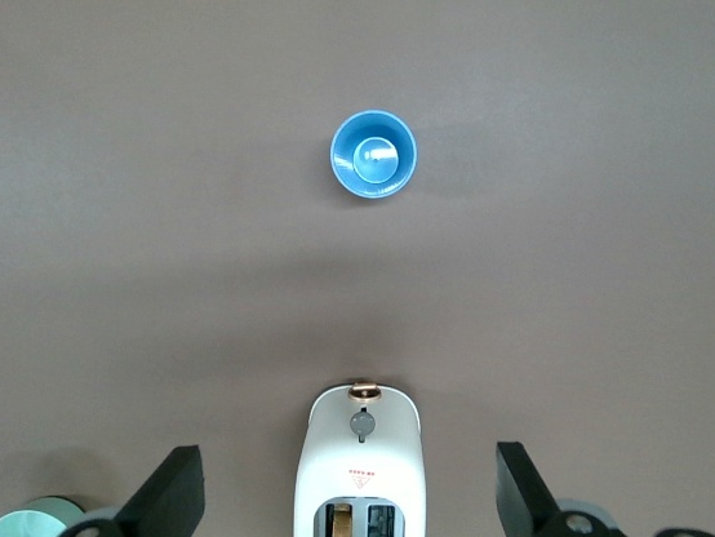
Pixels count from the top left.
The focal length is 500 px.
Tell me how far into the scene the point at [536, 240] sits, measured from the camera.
23.1 inches.
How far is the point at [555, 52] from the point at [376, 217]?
10.8 inches.
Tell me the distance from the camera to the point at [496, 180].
22.7 inches.
